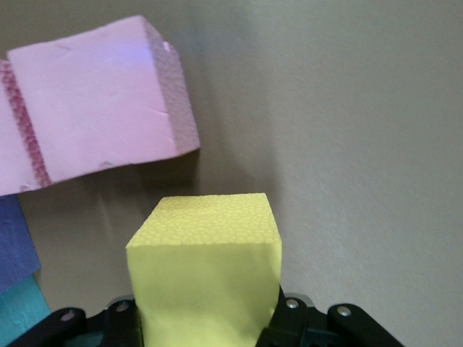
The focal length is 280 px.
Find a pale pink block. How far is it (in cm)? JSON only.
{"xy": [105, 95], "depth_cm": 11.7}
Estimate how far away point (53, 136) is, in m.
0.122
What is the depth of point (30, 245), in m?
0.196
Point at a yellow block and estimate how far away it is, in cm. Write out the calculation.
Position in the image: (205, 254)
Edge pixels: (129, 270), (280, 270)
Span in pixels = 280 - 129 = 151 px
True span ≈ 5.7 cm
Depth = focal length · true span / span in pixels = 280 · 5.7 / 151 = 10.6 cm
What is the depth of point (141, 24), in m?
0.112
